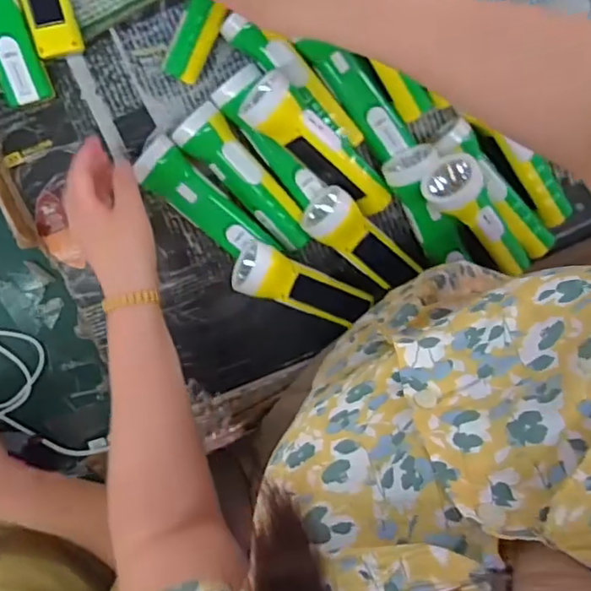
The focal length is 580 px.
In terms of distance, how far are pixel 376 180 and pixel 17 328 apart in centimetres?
43.1

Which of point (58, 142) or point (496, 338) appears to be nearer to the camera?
point (496, 338)

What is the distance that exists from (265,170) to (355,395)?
0.323 metres

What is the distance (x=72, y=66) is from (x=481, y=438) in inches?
21.24

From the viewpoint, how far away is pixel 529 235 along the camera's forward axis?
2.017ft

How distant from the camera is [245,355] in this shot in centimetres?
66.5

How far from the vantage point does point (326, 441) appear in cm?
31.6

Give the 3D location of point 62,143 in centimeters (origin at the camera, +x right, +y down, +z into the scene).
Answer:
(-24.2, -15.7, 60.0)

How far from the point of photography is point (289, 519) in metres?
0.283

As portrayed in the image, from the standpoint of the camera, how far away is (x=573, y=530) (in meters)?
0.208

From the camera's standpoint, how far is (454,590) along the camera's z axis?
210 millimetres

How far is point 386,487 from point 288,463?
0.069 meters

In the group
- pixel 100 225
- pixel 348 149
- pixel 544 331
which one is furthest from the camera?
pixel 348 149

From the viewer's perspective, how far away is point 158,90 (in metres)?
0.600

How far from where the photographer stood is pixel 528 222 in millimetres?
618

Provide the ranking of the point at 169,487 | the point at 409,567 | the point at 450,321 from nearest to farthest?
the point at 409,567 < the point at 450,321 < the point at 169,487

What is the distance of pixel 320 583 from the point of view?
0.254 m

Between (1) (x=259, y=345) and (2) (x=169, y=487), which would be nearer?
(2) (x=169, y=487)

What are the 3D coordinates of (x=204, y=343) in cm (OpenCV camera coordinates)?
(-10.4, 5.5, 66.4)

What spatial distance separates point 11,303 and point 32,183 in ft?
0.459

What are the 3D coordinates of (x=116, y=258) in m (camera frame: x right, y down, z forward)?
(-0.146, -0.030, 0.473)

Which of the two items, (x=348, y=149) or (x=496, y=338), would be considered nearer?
(x=496, y=338)

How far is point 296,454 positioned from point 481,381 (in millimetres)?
109
